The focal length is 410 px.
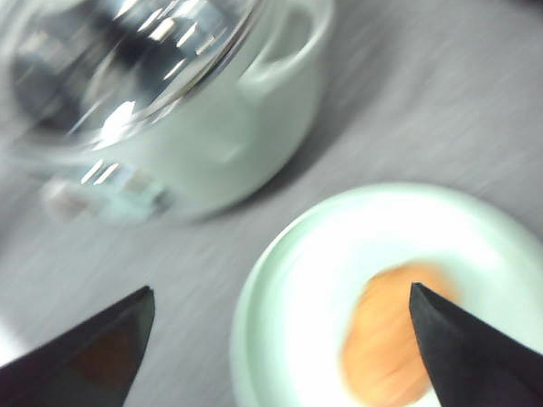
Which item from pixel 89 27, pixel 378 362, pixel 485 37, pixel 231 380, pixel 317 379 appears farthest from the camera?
pixel 89 27

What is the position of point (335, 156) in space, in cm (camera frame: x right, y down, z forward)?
(5.2, -3.9, 33.6)

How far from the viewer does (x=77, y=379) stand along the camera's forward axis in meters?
0.086

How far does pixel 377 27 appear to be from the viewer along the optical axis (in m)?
0.372

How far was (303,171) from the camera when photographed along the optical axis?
34.1cm

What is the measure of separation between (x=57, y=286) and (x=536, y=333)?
0.374 m

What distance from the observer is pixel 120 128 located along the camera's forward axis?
235mm

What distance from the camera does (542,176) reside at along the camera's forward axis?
0.908 ft

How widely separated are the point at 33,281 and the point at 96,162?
0.680 feet

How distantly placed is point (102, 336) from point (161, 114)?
0.520ft

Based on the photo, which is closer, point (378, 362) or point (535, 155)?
point (378, 362)

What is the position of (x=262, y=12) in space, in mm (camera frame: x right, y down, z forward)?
(-5, -111, 239)

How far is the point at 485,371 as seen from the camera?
0.284 feet

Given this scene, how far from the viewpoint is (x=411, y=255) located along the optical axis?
0.927 ft

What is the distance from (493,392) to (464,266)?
7.84 inches

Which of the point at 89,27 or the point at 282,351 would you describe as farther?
the point at 89,27

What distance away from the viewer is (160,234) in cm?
36.4

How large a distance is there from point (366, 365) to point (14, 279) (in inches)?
13.54

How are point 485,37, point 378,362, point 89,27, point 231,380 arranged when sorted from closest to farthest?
point 378,362 < point 231,380 < point 485,37 < point 89,27

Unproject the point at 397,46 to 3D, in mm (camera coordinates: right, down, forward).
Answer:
(110, -137, 357)

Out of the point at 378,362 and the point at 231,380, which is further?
the point at 231,380

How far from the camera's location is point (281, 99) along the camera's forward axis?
269 mm

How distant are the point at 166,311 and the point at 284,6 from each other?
0.787 ft
